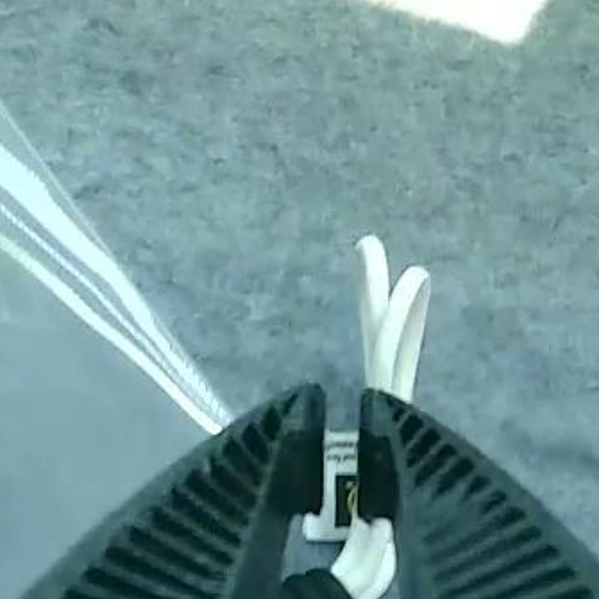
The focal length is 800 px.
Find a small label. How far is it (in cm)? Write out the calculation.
Position in the image: (340, 505)
Opposite edges: (323, 540), (351, 431)
Size in pixels = √((351 − 323)² + (540 − 431)²) = 113 px
Actual size ≈ 2.8 cm
Distance from the camera = focal length × actual size ÷ size in pixels = 800 × 2.8 ÷ 113 = 19.8 cm
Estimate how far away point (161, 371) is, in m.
0.220
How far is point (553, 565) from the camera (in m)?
0.087
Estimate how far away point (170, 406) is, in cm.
21.5
